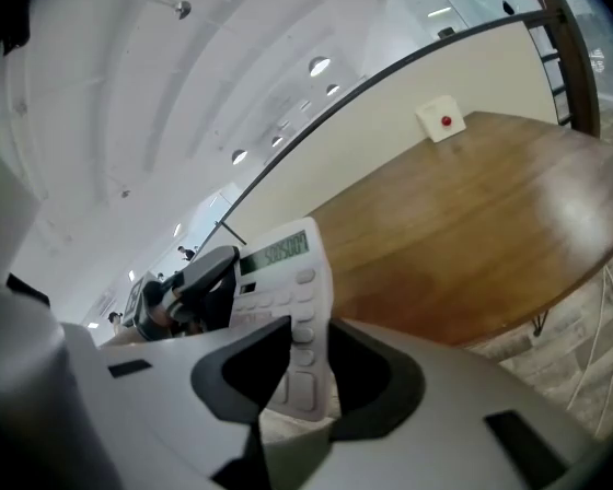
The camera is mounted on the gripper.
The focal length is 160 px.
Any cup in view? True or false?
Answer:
False.
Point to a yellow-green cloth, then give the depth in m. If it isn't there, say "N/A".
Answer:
N/A
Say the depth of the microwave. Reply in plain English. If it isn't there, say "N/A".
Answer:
N/A
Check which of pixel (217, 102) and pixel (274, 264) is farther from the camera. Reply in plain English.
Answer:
Pixel (217, 102) is the more distant one.
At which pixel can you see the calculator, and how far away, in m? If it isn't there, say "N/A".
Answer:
(284, 283), 0.129 metres
